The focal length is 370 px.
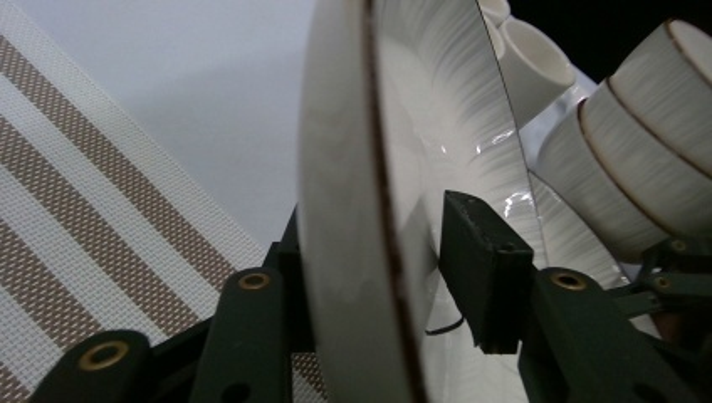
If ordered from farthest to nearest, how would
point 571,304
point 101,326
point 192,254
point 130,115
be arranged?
1. point 130,115
2. point 192,254
3. point 101,326
4. point 571,304

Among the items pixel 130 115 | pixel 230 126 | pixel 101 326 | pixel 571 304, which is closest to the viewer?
pixel 571 304

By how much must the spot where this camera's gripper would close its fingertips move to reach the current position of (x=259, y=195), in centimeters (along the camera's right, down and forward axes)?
(-5.5, -1.0, 5.8)

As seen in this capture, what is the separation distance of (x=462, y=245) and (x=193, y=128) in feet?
0.470

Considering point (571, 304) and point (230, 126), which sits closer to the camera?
point (571, 304)

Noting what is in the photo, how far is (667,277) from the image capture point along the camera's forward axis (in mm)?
164

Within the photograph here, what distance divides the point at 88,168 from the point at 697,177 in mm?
267

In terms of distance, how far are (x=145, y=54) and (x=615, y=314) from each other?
0.218 metres

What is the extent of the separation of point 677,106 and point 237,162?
0.209 meters

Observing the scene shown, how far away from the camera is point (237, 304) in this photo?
0.211 ft

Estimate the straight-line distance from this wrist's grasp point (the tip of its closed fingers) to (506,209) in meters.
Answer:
0.104

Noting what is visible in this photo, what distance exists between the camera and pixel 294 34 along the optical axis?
0.818 ft

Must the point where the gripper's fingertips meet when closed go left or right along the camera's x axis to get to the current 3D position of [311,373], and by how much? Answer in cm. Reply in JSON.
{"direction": "left", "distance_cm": 2.7}

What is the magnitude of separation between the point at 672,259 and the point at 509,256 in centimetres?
16.7

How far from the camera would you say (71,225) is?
131 mm

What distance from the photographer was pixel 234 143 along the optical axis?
181mm

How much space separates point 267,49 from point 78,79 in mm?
105

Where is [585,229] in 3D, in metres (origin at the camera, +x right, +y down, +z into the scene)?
(0.131, 0.016, 0.207)

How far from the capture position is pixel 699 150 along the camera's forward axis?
167 mm

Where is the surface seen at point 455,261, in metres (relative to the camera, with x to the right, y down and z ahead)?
(0.025, 0.015, 0.090)

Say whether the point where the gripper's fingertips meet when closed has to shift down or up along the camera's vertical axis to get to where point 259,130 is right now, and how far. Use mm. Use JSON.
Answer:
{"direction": "up", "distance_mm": 45}

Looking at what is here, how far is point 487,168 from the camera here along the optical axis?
0.192 metres

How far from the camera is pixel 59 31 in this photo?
0.171 meters

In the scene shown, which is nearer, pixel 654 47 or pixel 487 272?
pixel 487 272

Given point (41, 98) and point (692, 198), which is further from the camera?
point (692, 198)

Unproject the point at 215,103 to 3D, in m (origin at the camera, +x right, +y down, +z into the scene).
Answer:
(-0.073, -0.051, 0.189)

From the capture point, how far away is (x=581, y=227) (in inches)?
8.17
